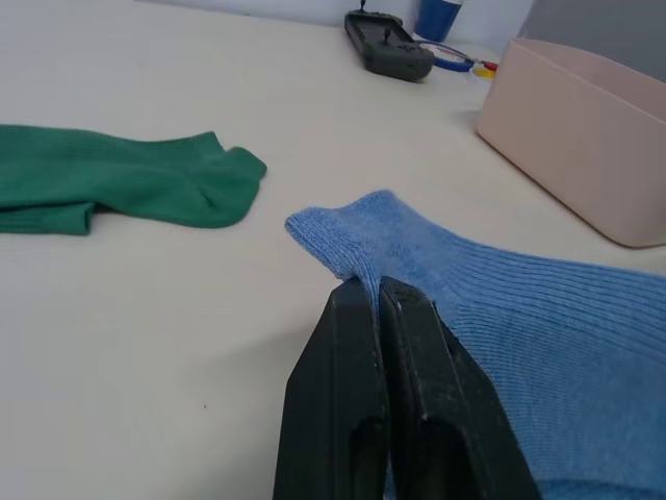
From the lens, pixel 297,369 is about 6.7 centimetres away.
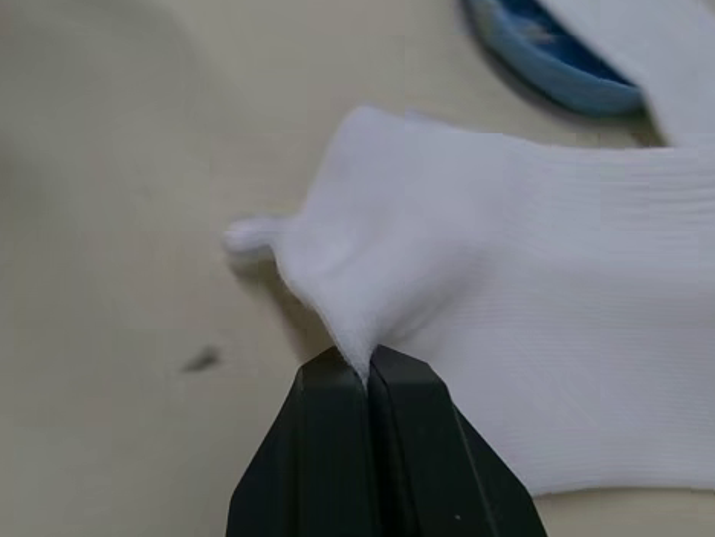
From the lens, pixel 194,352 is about 11.3 centimetres away.
